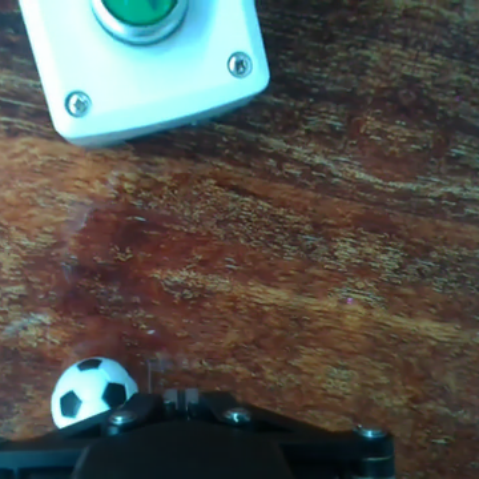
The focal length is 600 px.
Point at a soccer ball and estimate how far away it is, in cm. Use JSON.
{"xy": [95, 387], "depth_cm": 24.0}
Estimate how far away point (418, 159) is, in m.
0.272
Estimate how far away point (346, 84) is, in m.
0.266
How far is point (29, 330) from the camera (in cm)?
26.2
